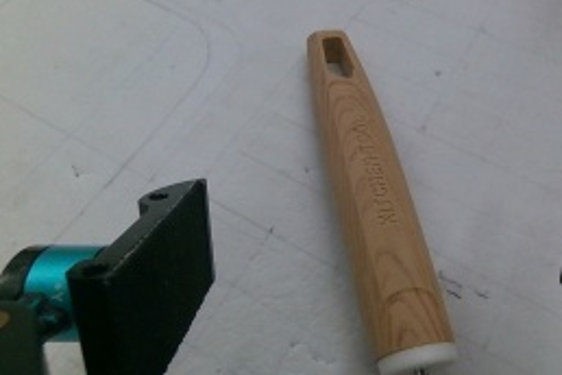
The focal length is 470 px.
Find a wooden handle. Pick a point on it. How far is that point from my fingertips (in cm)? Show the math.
Where the fingertips would meet: at (382, 214), depth: about 11.4 cm
Wooden handle: at (404, 315), depth: about 11.6 cm
Forward = object depth - fingertip depth = 11.6 - 11.4 = 0.2 cm
Right of the fingertips: about 0.6 cm
Down from the fingertips: about 2.5 cm
Distance = sqrt(forward^2 + right^2 + down^2) = sqrt(0.2^2 + 0.6^2 + 2.5^2) = 2.6 cm
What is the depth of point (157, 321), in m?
0.078
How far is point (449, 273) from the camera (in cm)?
14.4
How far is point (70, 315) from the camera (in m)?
0.070
